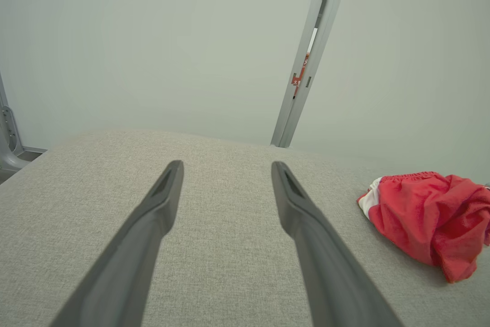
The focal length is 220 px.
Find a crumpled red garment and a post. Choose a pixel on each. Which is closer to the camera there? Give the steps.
Crumpled red garment: at (428, 217), depth ≈ 24.1 cm
Post: at (291, 118), depth ≈ 78.9 cm
Depths: 24.1 < 78.9
Closer: crumpled red garment
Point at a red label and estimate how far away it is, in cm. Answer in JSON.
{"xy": [296, 80], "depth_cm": 72.5}
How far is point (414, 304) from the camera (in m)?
0.22
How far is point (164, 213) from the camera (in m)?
0.08
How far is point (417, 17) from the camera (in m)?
0.63
